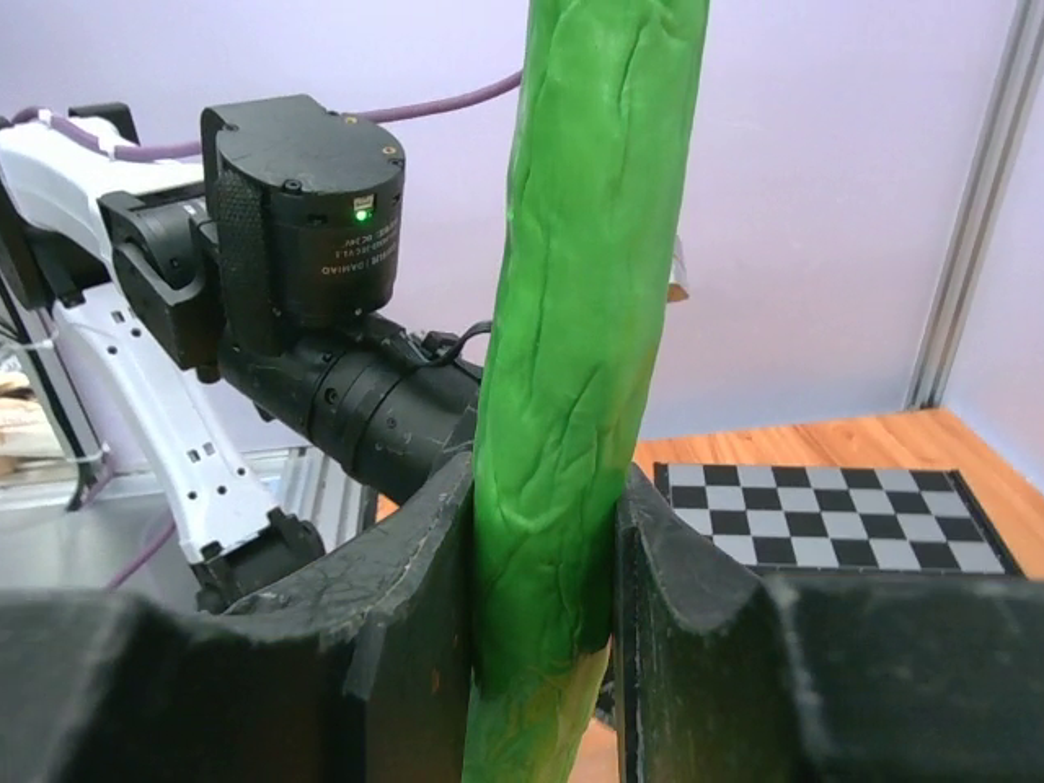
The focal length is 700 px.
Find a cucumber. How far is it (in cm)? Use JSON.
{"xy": [614, 49], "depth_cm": 9.2}
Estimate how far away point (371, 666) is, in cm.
6.5
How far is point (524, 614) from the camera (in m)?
0.116
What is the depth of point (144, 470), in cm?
79.8
